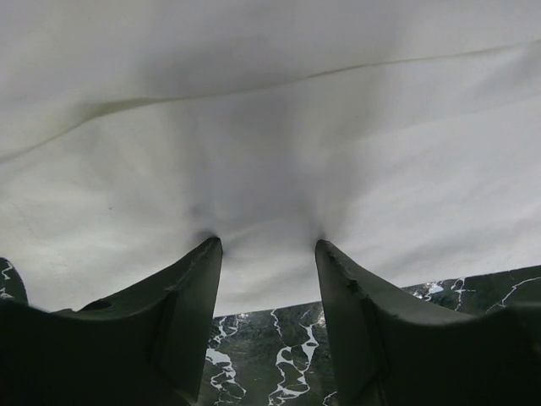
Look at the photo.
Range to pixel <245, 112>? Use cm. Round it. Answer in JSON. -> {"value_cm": 11}
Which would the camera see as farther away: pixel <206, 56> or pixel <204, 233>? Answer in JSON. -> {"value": "pixel <204, 233>"}
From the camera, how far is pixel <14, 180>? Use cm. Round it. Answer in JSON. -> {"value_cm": 13}
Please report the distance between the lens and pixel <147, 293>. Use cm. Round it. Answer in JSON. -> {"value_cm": 8}
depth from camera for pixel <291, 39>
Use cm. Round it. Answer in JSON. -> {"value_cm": 10}
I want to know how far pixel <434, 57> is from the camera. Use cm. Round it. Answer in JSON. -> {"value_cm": 10}
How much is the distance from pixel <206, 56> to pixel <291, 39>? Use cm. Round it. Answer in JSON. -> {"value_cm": 3}
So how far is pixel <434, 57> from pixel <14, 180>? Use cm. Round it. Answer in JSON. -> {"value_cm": 16}
